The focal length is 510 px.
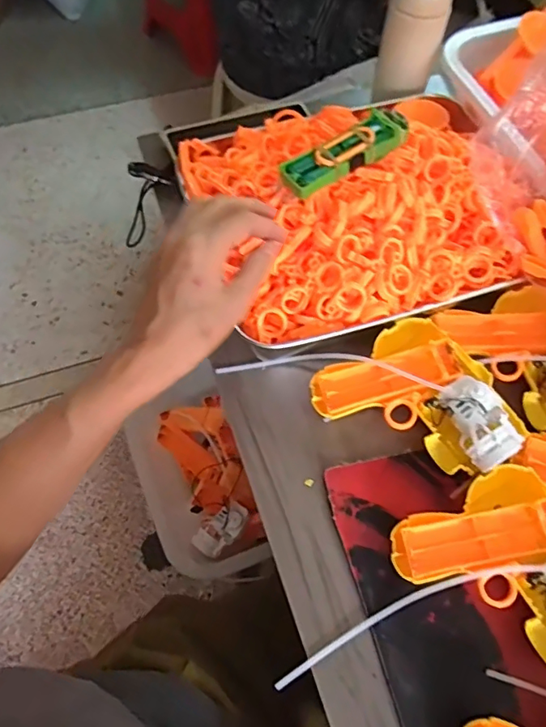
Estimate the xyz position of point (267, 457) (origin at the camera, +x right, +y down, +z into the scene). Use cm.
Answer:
(-0.4, 7.5, 41.1)

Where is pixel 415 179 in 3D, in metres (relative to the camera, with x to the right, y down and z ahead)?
(0.124, -0.160, 0.444)

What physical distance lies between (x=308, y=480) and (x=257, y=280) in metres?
0.160

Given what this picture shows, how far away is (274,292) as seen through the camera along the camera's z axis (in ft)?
1.397

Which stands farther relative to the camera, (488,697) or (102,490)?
(102,490)

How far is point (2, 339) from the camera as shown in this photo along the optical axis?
1.218m

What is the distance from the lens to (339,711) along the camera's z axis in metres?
0.331

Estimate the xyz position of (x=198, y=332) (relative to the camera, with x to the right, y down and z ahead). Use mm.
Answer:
(-47, -20, 321)

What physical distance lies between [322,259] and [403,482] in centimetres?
18.8

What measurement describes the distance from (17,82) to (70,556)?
4.516ft

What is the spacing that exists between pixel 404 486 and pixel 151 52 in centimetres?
184.4

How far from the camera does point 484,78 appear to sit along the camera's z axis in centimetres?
51.1

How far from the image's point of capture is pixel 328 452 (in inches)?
16.33

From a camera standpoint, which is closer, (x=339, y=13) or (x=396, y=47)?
(x=396, y=47)

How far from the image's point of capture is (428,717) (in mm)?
327

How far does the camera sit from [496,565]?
0.349 m

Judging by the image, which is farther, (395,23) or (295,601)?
(395,23)

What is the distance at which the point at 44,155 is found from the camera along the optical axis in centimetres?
147.2

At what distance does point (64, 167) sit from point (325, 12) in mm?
905

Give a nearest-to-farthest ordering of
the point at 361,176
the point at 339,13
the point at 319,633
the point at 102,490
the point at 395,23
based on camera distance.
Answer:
the point at 319,633
the point at 361,176
the point at 395,23
the point at 339,13
the point at 102,490

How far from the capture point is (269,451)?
41.3 centimetres

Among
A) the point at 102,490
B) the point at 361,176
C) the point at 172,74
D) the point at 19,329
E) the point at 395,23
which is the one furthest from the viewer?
the point at 172,74

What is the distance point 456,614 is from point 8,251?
133.8 cm
